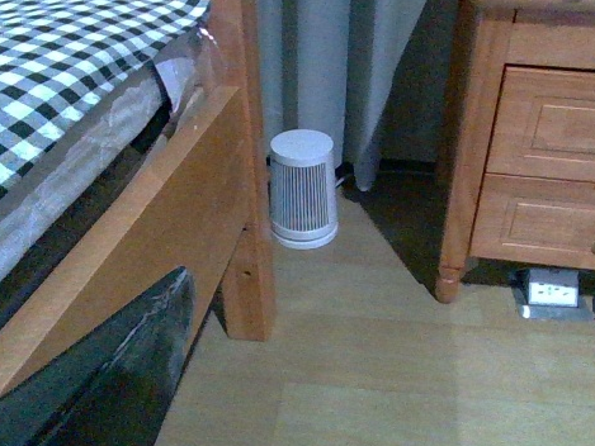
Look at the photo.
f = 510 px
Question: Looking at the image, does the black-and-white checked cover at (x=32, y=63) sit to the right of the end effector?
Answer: no

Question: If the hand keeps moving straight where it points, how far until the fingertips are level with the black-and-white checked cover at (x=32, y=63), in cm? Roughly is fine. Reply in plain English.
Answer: The black-and-white checked cover at (x=32, y=63): 21 cm.

